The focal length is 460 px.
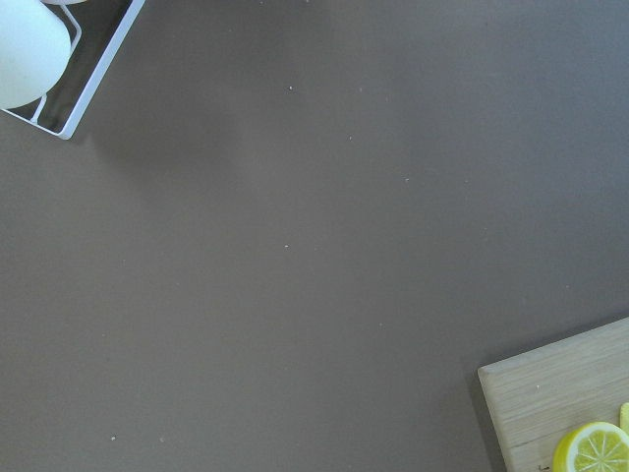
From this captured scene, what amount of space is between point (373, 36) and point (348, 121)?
0.078m

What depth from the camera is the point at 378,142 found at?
1.283 ft

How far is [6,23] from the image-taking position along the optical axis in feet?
0.824

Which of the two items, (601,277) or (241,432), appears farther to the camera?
(601,277)

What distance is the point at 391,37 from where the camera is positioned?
397 millimetres

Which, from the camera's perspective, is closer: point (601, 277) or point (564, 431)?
point (564, 431)

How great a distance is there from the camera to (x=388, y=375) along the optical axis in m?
0.381

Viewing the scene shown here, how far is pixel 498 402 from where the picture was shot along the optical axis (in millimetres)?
370

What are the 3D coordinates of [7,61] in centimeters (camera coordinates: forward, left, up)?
(26.3, 17.8, 10.3)

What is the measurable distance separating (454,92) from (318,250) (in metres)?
0.181

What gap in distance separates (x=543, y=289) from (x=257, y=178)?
0.865ft

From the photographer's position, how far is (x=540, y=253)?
1.294ft

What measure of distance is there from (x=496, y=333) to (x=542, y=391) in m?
0.056

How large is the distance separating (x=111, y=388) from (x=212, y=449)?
95 millimetres

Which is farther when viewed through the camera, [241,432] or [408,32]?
[408,32]

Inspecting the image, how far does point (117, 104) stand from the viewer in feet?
1.244

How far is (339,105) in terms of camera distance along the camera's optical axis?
0.391 metres

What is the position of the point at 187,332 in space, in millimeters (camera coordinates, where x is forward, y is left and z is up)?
(373, 104, -78)

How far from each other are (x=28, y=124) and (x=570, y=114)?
46.3 centimetres

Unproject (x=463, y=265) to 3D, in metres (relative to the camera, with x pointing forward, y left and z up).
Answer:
(0.390, -0.127, -0.024)

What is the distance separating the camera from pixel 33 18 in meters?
0.266
